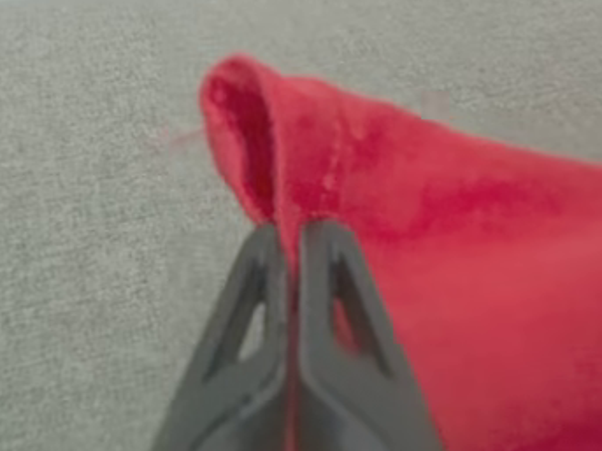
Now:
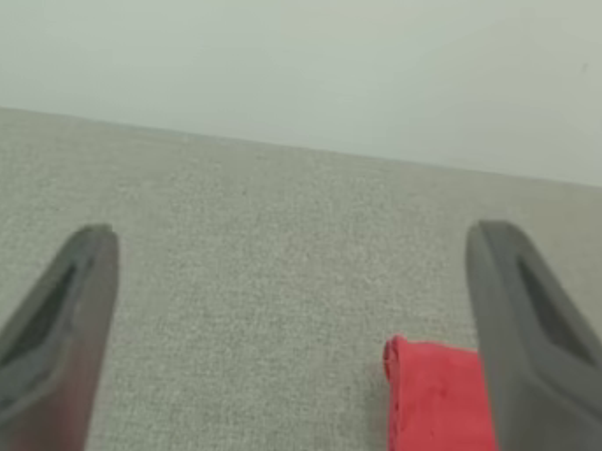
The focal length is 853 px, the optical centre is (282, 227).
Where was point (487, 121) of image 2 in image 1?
out of view
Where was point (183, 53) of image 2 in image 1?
out of view
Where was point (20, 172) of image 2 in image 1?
out of view
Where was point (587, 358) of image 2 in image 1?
on the gripper
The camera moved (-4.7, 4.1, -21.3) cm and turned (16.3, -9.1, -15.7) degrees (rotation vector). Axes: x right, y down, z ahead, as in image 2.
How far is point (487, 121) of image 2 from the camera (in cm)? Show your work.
Same point in image 1: out of view, so can't triangulate
Estimated depth ≈ 67.8 cm
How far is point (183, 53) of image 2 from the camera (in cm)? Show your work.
Same point in image 1: out of view, so can't triangulate
Estimated depth ≈ 65.9 cm
